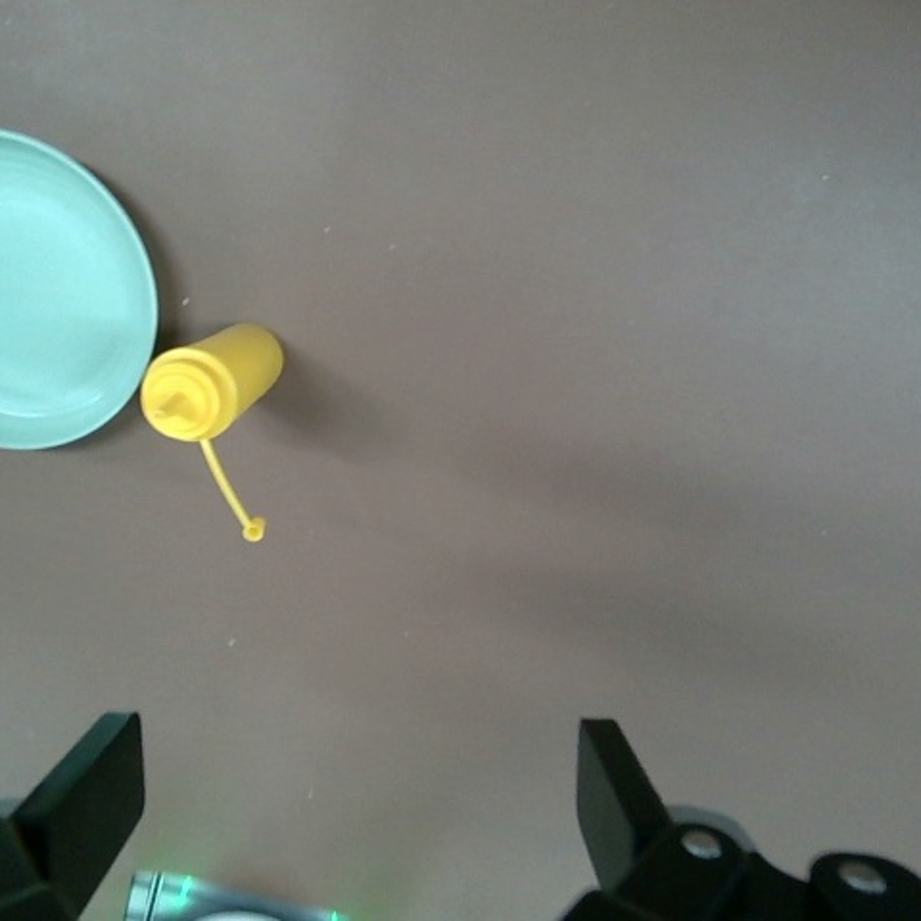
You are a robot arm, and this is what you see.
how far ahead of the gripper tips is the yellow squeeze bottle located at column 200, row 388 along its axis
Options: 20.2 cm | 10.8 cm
20.2 cm
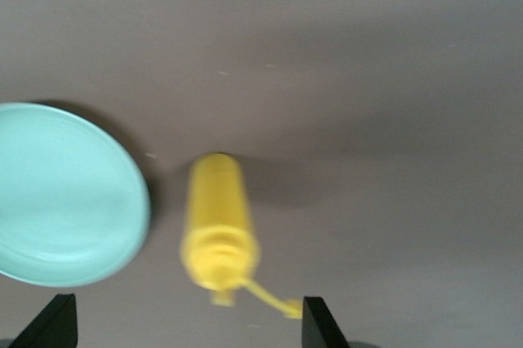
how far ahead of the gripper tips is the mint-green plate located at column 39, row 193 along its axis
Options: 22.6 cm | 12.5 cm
22.6 cm
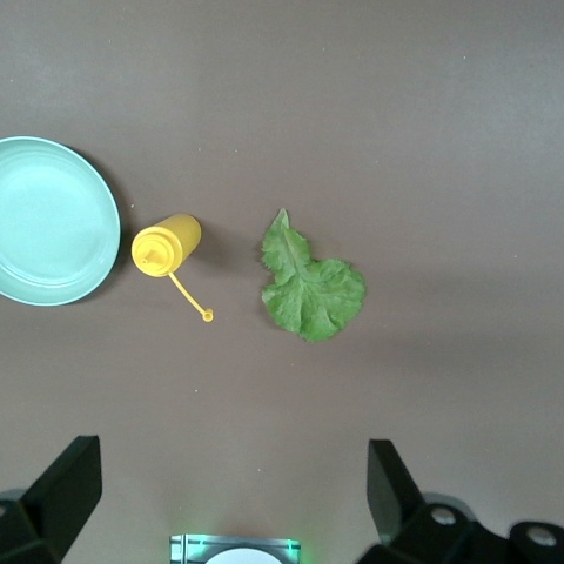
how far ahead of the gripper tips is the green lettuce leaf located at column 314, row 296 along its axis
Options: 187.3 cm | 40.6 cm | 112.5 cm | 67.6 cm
40.6 cm
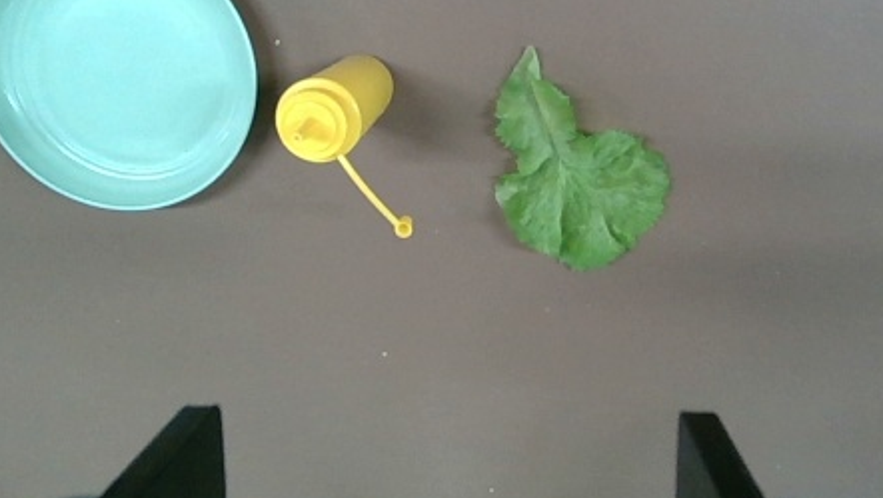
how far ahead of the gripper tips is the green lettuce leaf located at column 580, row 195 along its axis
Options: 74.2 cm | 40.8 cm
40.8 cm
